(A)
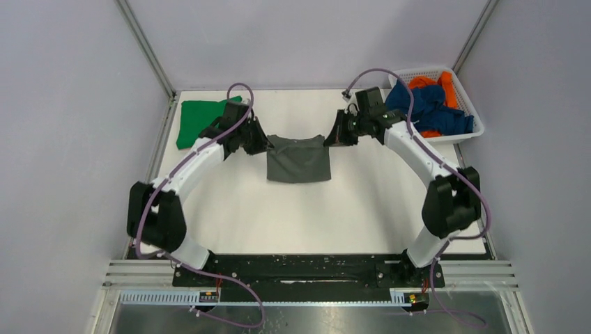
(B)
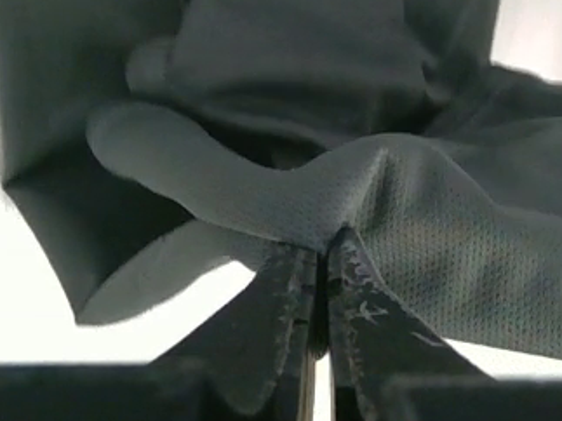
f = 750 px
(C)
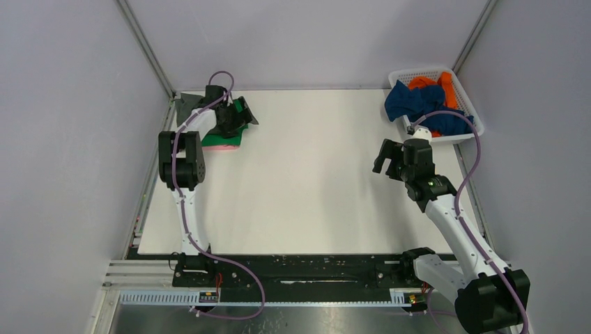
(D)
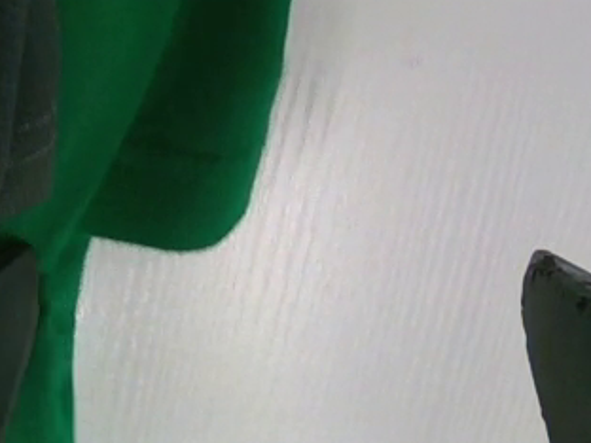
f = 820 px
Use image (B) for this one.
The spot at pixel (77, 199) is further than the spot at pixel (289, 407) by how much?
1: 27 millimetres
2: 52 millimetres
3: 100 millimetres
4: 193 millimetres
4
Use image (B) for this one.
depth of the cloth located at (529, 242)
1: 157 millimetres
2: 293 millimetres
1
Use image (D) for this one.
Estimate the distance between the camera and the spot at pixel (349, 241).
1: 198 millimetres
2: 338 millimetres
1
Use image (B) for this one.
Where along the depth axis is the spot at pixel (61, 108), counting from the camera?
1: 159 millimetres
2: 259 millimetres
2
